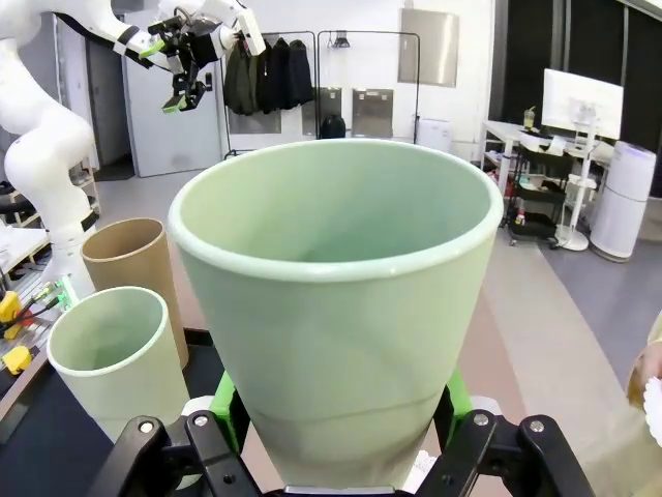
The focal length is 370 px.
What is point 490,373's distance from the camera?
14.78 inches

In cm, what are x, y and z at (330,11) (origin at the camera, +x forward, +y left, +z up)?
(316.3, 3.3, 248.9)

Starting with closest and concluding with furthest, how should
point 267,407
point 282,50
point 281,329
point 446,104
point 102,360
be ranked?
point 281,329 → point 267,407 → point 102,360 → point 282,50 → point 446,104

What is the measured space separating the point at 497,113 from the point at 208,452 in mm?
4174

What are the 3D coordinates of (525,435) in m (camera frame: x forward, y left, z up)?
(0.088, -0.054, -0.049)

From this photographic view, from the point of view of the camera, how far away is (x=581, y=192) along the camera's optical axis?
2177 mm

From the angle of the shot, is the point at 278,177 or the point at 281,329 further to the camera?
the point at 278,177

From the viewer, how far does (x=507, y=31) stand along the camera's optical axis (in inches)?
120.00

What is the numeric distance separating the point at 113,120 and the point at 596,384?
5.929m

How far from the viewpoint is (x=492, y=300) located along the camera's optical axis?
75.01 inches

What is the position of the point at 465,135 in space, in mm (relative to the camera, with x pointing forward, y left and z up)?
(3657, -1404, 1341)

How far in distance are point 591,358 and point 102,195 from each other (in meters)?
4.442

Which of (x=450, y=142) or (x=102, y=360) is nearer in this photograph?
(x=102, y=360)

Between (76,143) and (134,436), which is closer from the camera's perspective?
(134,436)

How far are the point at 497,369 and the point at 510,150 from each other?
245.9cm

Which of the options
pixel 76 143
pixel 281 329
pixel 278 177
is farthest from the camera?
pixel 76 143

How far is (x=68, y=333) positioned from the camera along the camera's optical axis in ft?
0.681

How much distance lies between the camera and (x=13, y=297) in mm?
596

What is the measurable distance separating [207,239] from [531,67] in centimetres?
426.9

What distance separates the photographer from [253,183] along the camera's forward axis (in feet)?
0.370

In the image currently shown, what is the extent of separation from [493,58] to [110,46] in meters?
3.771

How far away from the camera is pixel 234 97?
345.5cm

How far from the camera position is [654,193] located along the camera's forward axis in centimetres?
353.0
